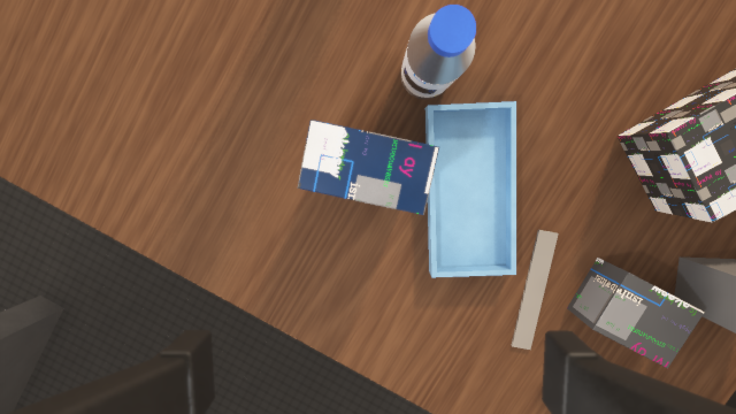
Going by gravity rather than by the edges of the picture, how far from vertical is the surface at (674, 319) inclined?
90°

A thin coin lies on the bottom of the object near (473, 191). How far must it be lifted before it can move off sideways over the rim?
0.7 inches

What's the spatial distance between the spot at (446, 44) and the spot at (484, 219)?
8.5 inches

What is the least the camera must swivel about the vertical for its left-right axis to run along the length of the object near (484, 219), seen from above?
88°

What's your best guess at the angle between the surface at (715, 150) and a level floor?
0°

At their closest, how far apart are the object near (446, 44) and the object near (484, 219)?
0.3 inches

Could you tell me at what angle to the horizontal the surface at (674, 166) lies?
90°

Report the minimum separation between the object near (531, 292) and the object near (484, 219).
0.8 inches

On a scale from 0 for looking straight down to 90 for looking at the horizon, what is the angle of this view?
7°

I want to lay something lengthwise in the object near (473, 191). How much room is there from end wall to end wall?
6.4 inches

